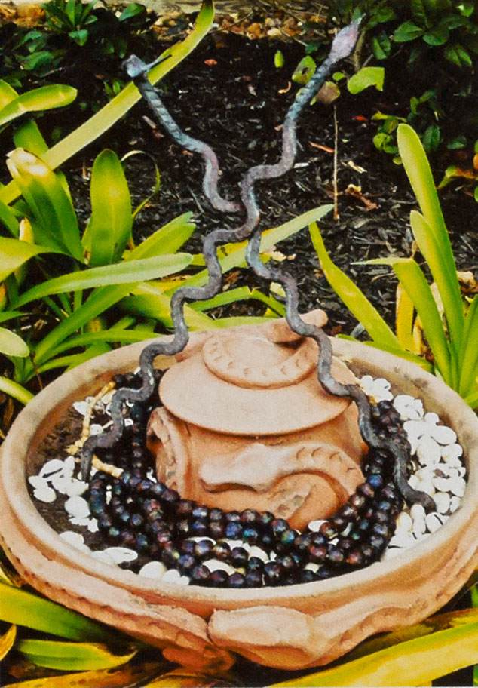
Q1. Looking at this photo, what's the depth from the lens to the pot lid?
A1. 90.7 centimeters

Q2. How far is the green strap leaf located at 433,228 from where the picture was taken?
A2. 120.6 centimeters

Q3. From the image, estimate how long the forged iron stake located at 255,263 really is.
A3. 39.3 centimeters

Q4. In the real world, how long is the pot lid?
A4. 15.3 centimeters

